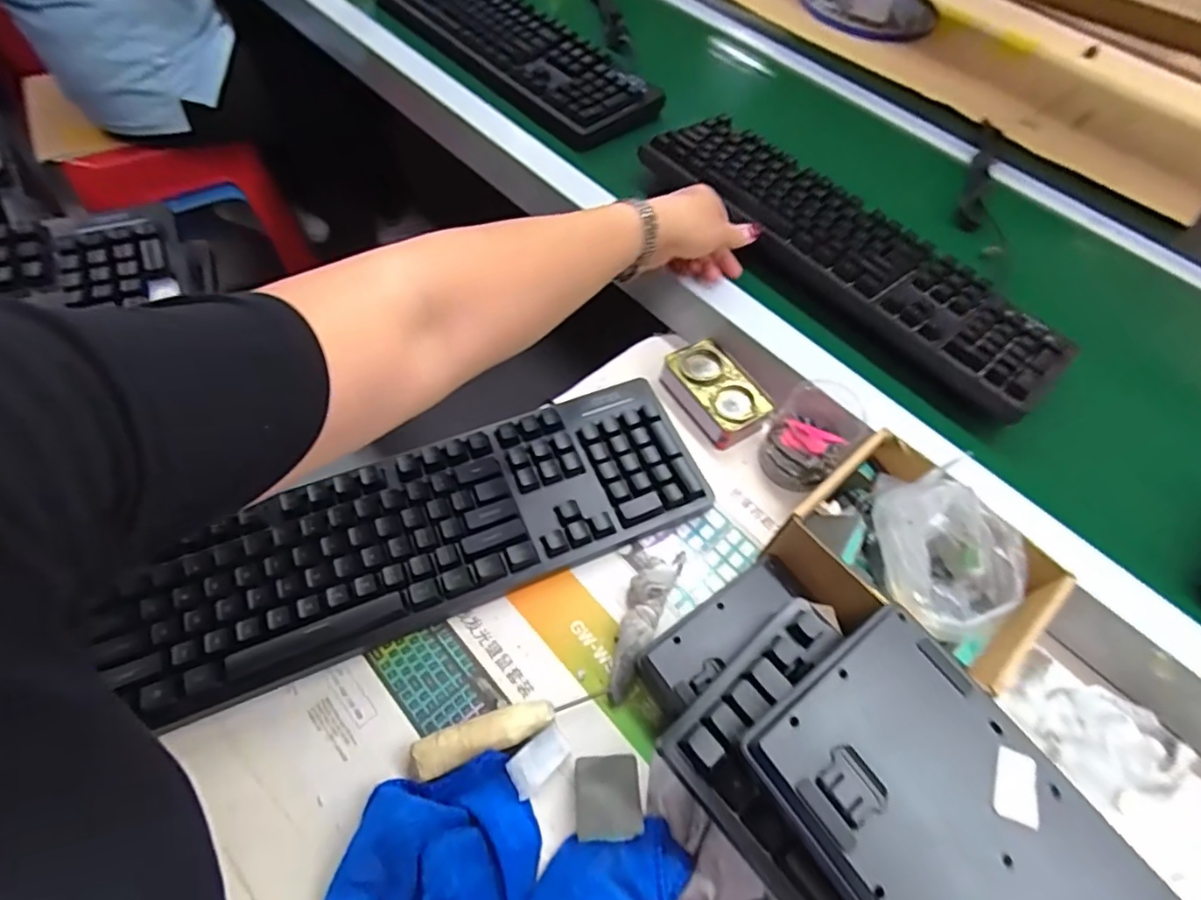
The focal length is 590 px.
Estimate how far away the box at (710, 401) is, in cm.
54.5
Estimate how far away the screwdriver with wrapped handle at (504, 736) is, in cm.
38.2
